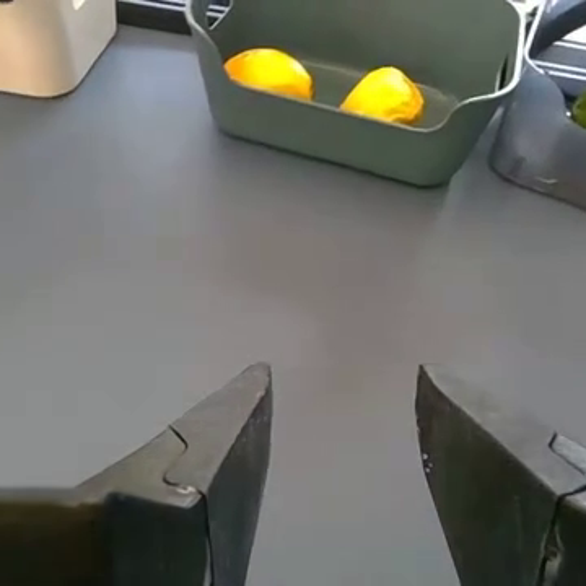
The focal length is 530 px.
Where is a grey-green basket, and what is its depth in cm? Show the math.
Pixel: (417, 155)
Opposite edges: (207, 93), (511, 93)
Span in the image = 511 − 207 = 304 px
Actual span ≈ 18.5 cm
Distance from the camera = focal length × actual span ÷ span in the image = 530 × 18.5 ÷ 304 = 32.3 cm
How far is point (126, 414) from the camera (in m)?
0.241
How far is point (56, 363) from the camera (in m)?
0.253
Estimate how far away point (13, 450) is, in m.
0.226
